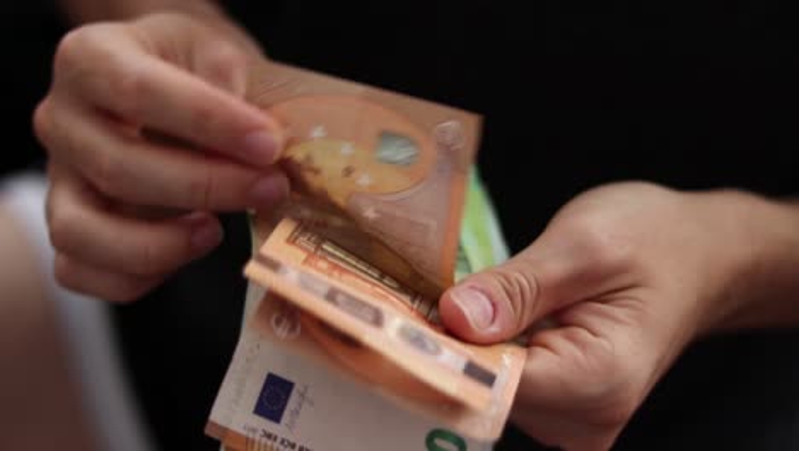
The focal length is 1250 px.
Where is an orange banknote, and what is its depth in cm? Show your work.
Position in the image: (383, 316)
Edge pixels: (263, 245), (513, 395)
Size in pixels = sqrt((513 - 263)^2 + (395 - 245)^2) = 292 px
Actual size: about 8.5 cm
Depth = focal length * actual size / size in pixels = 1250 * 8.5 / 292 = 36.4 cm
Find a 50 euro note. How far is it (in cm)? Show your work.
Position in the image: (374, 159)
Edge pixels: (255, 65), (460, 226)
Size in pixels = sqrt((460 - 255)^2 + (226 - 65)^2) = 261 px
Actual size: about 8.6 cm
Depth = focal length * actual size / size in pixels = 1250 * 8.6 / 261 = 41.2 cm
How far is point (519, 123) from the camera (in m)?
0.55
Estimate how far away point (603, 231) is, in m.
0.41
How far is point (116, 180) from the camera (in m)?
0.44
